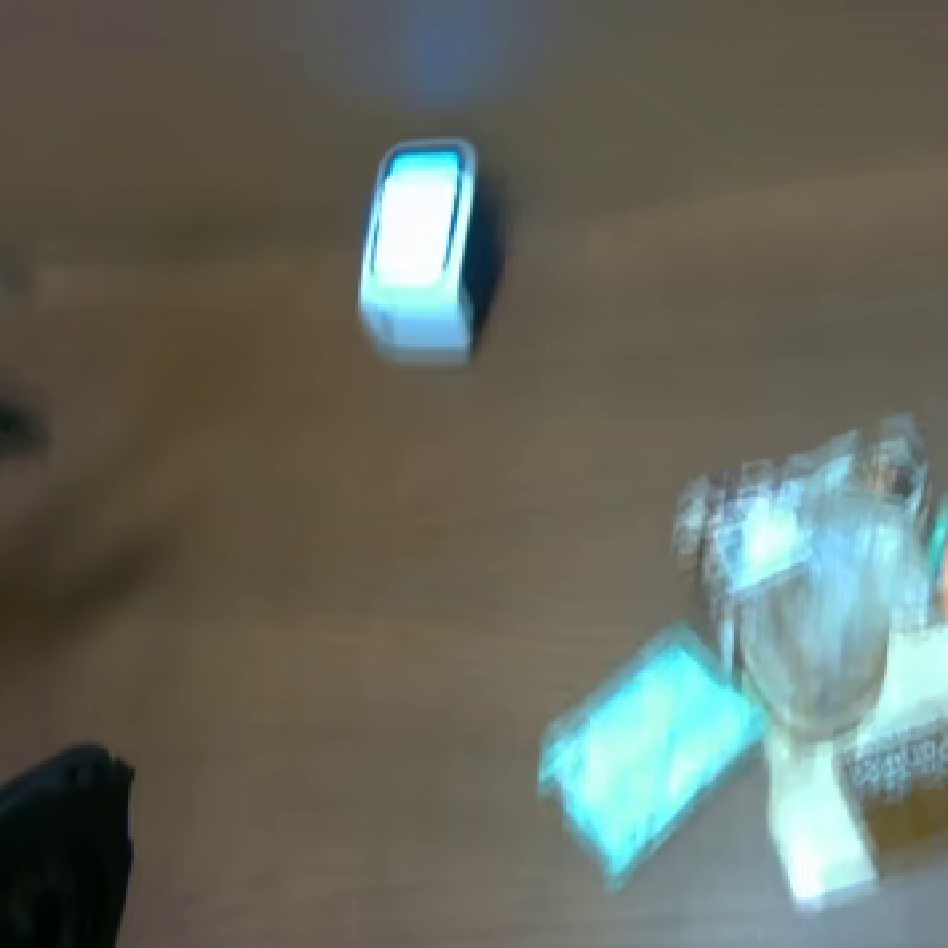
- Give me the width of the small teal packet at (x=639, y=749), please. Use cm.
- 8.9 cm
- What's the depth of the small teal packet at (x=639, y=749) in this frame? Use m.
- 0.511 m
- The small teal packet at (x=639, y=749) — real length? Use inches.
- 4.9 in
